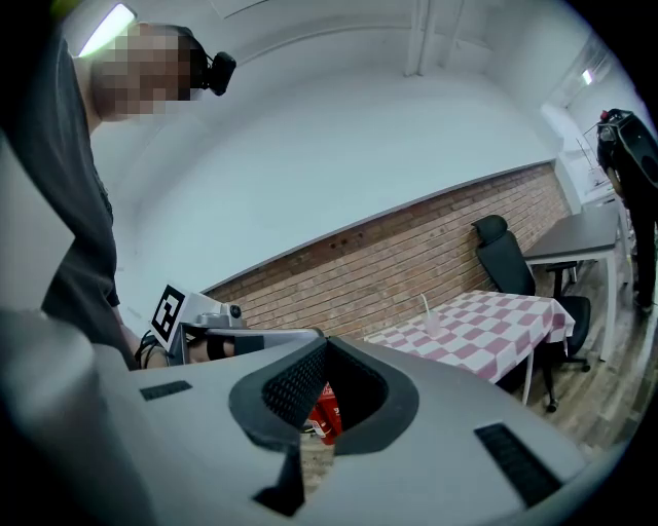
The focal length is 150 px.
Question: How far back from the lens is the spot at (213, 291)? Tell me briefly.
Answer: Looks like 114.8 cm.

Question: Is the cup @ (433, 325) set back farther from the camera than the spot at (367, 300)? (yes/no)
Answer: No

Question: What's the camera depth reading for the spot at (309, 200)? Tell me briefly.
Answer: 90.5 cm from the camera.

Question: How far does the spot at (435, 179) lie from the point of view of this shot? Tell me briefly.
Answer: Somewhere near 80.9 cm.

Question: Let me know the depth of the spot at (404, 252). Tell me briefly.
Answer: Roughly 94.2 cm from the viewpoint.

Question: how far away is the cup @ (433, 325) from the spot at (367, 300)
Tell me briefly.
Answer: Looks like 41.7 cm.

